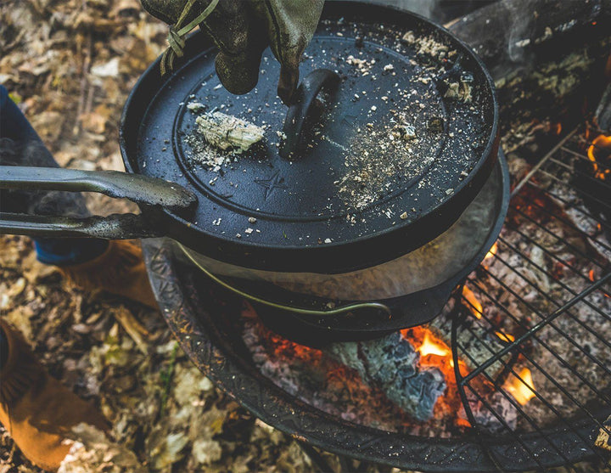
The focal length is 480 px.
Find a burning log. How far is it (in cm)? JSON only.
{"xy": [394, 372], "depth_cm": 51.4}
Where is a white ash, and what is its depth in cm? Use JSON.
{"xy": [228, 132], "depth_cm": 39.4}
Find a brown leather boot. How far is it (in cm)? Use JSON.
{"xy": [115, 273], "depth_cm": 69.1}
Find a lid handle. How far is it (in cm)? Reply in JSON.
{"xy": [305, 107], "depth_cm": 37.5}
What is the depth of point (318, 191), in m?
0.378
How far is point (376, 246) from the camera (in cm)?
34.8
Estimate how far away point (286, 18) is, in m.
0.309
